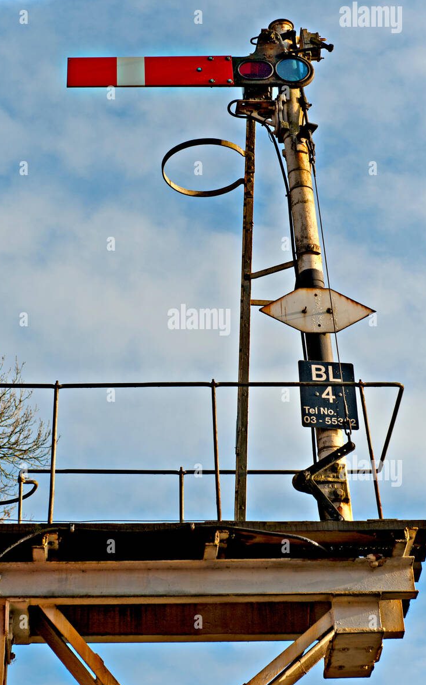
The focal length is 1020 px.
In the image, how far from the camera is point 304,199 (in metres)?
11.3

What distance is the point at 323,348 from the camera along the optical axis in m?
10.1

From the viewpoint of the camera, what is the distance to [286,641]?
8396 mm

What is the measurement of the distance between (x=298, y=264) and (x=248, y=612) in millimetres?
4056

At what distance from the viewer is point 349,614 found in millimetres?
7916

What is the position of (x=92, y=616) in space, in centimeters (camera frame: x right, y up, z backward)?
(-98, -223, -827)

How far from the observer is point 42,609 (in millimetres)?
7767

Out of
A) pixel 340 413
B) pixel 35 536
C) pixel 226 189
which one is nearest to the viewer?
pixel 35 536

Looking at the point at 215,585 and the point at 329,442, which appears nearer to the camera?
the point at 215,585

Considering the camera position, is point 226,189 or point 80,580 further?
point 226,189

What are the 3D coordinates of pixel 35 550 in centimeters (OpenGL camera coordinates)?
(-137, -160, -781)

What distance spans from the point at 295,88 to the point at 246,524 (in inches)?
253

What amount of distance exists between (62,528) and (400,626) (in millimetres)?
2722

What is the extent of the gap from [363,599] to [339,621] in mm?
255

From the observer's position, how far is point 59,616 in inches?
308

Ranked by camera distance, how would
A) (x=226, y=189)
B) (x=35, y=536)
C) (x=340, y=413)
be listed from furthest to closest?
(x=226, y=189)
(x=340, y=413)
(x=35, y=536)

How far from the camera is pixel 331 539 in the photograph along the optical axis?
26.3 ft

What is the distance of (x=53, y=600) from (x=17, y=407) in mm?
11163

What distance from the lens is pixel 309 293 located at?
10.4 meters

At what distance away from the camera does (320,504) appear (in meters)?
9.10

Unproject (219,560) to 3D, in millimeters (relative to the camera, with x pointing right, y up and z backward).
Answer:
(48, -1711, -8001)

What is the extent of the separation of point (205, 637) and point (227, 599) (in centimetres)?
71
